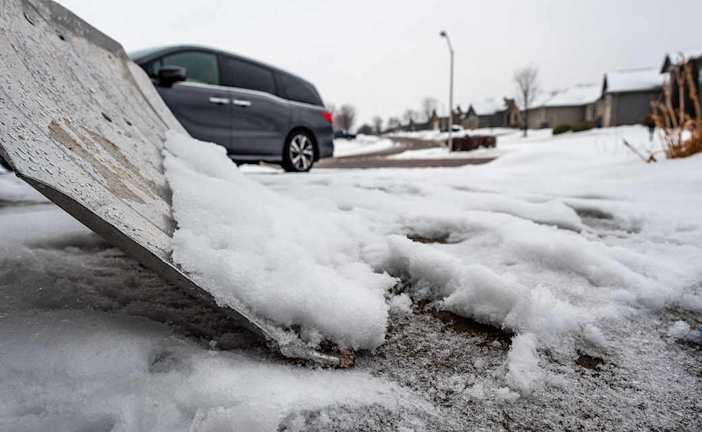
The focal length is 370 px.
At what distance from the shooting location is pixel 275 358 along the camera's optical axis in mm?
896

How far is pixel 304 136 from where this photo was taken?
16.7 feet

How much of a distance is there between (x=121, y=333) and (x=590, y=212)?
252 centimetres

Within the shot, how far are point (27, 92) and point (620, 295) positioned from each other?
5.87ft

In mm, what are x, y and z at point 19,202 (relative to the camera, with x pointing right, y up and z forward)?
(-2591, 108, 2926)

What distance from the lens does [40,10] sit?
1.55 m

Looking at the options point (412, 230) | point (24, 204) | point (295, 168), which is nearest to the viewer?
point (412, 230)

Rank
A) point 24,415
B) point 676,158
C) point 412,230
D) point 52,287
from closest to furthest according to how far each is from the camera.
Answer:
point 24,415 < point 52,287 < point 412,230 < point 676,158

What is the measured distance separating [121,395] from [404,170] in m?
4.88

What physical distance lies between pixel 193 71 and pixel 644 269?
4.32 m

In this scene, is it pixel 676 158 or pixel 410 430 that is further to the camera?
pixel 676 158

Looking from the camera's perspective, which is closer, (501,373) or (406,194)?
(501,373)

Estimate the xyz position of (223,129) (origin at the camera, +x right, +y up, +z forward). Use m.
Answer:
(-1.42, 0.97, 4.17)

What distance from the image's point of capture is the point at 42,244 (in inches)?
60.3

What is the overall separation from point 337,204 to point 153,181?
125 cm

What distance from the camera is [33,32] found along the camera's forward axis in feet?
4.34

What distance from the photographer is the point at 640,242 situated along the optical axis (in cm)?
173

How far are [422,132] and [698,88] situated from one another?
53750mm

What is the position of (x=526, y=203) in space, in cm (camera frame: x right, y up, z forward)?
(109, 8, 231)

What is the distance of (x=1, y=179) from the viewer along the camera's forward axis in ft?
13.3

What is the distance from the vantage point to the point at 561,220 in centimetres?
205

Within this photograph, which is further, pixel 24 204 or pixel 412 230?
pixel 24 204

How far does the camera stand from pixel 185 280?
865 mm
